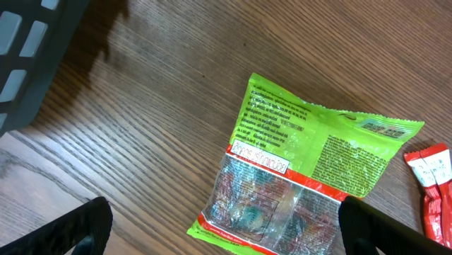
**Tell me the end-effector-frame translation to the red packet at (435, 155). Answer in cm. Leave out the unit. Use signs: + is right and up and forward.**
18.7, -3.9, 10.1

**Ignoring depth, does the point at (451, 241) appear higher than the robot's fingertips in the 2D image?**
no

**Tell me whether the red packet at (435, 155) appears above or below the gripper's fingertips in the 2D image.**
above

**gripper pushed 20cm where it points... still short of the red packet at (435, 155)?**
no

